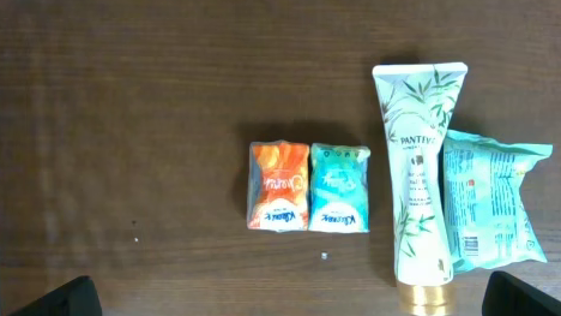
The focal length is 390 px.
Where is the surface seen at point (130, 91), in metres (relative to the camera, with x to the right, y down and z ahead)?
(-0.135, -0.059, 0.354)

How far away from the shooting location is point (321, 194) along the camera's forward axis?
326 millimetres

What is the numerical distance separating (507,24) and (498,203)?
0.166m

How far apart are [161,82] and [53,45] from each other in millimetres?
101

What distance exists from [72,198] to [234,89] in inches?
6.98

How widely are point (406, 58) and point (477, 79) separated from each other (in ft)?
0.228

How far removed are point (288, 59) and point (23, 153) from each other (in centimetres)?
25.3

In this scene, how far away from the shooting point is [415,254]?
311mm

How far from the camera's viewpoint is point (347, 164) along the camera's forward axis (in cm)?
32.3

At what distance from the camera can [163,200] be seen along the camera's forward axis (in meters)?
0.359

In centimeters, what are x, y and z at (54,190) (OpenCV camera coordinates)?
(-20.5, 2.9, 35.9)

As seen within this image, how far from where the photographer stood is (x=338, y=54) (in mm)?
352

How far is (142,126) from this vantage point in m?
0.356

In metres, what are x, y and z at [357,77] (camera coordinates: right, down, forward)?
(0.071, -0.073, 0.352)

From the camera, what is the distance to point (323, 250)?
36.0 cm

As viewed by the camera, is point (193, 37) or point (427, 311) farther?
point (193, 37)

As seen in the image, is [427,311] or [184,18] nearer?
[427,311]

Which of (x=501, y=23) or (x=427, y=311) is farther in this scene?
(x=501, y=23)

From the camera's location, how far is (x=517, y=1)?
34.8cm

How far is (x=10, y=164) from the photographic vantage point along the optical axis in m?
0.358

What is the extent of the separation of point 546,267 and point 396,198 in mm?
178
